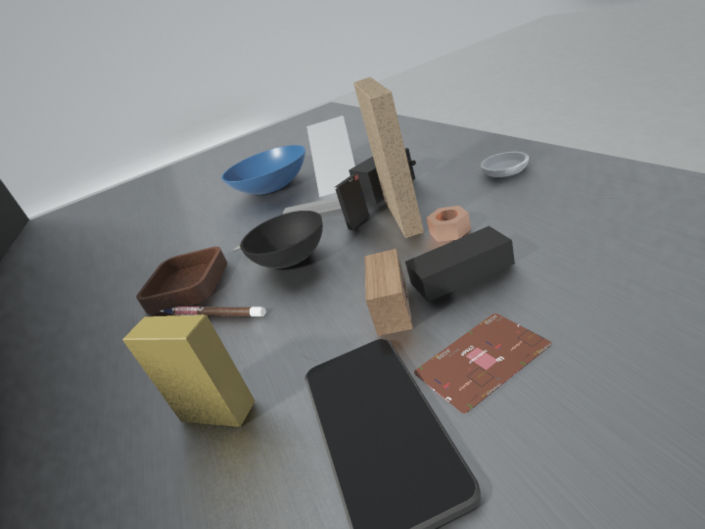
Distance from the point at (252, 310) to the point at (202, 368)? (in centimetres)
14.9
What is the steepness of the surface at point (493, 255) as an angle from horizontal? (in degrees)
89
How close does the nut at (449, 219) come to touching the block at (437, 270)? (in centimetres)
3.8
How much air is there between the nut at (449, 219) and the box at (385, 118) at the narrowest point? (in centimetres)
0.8
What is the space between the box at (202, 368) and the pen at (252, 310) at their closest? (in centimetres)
10.1
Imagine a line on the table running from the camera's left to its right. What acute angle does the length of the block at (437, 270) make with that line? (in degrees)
18
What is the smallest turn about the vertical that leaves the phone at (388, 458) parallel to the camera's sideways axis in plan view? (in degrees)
73
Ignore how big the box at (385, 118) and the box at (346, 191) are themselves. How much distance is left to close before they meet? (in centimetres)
2.7
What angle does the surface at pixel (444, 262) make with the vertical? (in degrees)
90
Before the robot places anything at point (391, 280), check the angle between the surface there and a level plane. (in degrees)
0
